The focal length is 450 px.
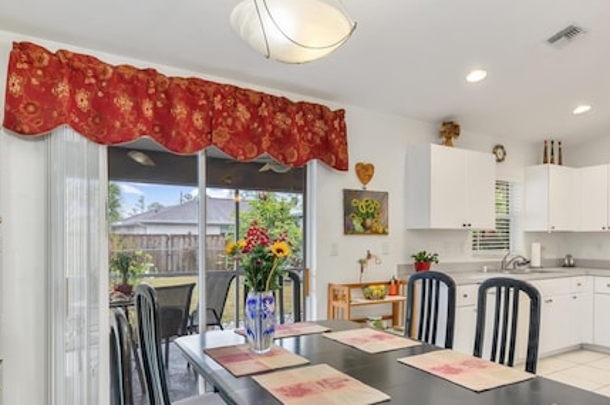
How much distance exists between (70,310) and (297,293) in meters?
1.43

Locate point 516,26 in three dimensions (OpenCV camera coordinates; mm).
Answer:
(1475, -1222, 3034)

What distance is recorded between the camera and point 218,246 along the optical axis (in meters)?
3.61

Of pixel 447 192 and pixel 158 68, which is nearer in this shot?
pixel 158 68

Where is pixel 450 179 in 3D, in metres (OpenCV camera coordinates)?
(1.43, -0.22, 4.29)

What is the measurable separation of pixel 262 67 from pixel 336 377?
8.14ft

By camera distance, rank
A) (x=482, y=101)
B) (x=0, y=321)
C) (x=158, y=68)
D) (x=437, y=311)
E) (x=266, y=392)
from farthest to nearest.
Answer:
1. (x=482, y=101)
2. (x=158, y=68)
3. (x=0, y=321)
4. (x=437, y=311)
5. (x=266, y=392)

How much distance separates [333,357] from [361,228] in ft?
7.43

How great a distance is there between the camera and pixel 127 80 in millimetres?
3161

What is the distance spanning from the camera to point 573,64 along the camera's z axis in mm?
3570

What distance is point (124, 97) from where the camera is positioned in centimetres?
315

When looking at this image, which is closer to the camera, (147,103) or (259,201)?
(147,103)

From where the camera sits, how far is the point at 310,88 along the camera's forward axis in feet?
12.5

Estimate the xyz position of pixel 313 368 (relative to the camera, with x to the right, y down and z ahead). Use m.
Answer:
(0.04, 0.65, 1.73)

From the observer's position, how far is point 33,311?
9.65ft

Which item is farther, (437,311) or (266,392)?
(437,311)

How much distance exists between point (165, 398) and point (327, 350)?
698mm

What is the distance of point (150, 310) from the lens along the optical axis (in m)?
1.72

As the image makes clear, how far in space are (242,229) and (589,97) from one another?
3568mm

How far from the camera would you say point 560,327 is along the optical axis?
4468 millimetres

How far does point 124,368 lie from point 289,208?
2.80 metres

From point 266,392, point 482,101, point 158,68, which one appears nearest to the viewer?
point 266,392

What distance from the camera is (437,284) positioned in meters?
2.43
